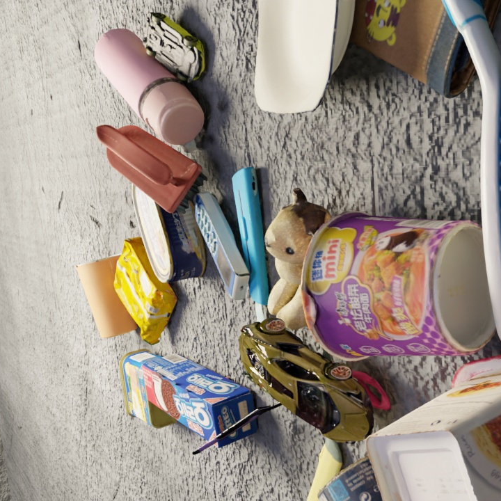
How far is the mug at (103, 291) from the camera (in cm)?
100.8
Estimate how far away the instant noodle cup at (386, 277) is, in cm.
43.2
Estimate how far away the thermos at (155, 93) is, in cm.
77.6
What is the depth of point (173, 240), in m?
0.779
